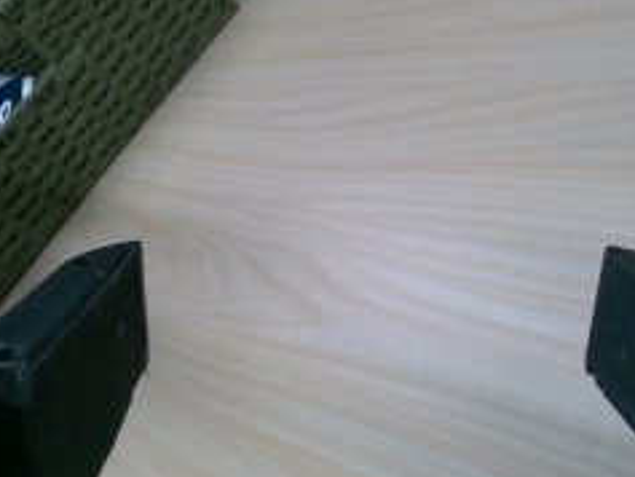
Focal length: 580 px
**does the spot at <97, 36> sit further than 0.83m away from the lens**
no

